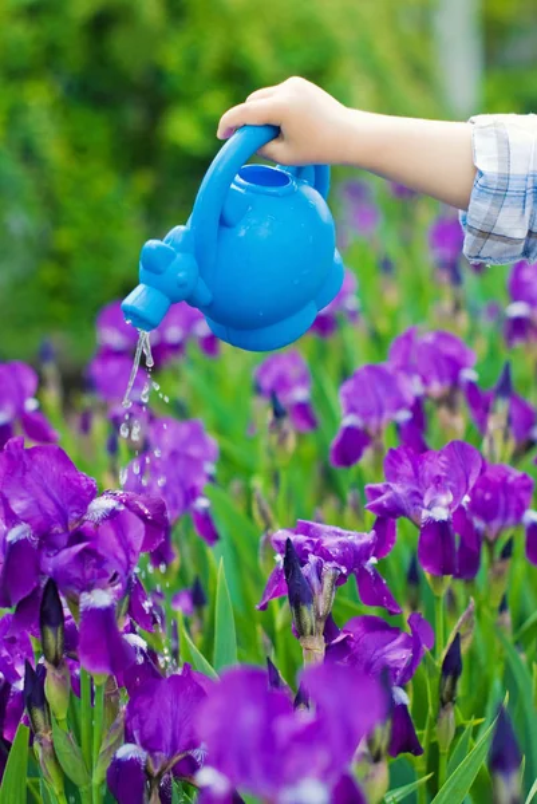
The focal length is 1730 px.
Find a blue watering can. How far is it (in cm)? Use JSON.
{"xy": [245, 252], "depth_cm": 138.9}
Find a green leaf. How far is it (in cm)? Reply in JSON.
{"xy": [224, 625], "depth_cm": 147.1}
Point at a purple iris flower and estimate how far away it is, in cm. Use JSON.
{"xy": [285, 733], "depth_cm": 97.8}
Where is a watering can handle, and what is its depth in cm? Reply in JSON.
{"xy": [225, 180], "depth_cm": 133.0}
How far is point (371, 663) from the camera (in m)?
1.248
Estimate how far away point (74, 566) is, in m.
1.198
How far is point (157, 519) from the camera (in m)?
1.242
